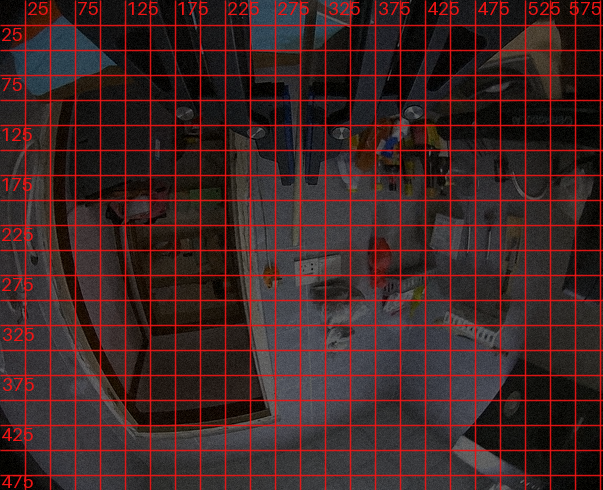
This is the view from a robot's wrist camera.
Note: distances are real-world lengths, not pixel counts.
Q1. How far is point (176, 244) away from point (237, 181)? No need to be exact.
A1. Roughly 142 cm.

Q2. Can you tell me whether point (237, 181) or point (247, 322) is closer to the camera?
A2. Point (237, 181).

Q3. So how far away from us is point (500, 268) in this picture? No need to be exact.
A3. Roughly 61 cm.

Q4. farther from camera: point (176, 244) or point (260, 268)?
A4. Point (176, 244).

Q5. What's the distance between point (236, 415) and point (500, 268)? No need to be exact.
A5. Roughly 128 cm.

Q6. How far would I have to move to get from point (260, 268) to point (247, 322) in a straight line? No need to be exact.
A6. Roughly 23 cm.

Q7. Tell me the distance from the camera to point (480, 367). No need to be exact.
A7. Roughly 66 cm.

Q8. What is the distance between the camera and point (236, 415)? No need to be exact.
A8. Roughly 82 cm.

